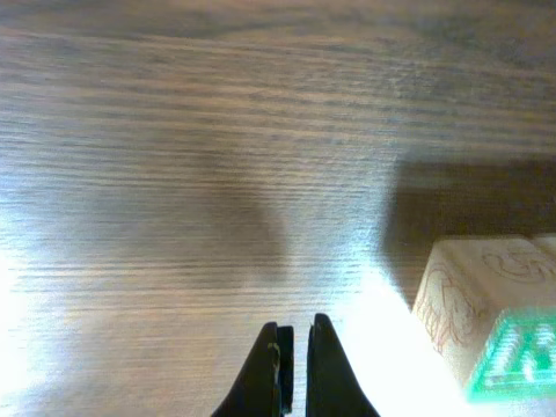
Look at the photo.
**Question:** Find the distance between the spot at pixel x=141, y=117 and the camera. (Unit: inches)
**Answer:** Around 3.2 in.

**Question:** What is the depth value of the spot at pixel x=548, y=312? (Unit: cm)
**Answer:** Estimated at 8.1 cm.

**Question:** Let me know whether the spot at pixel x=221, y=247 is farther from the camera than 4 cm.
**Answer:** Yes.

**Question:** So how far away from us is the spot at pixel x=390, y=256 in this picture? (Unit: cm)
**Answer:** About 10.6 cm.

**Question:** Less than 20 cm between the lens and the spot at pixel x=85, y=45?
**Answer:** Yes.

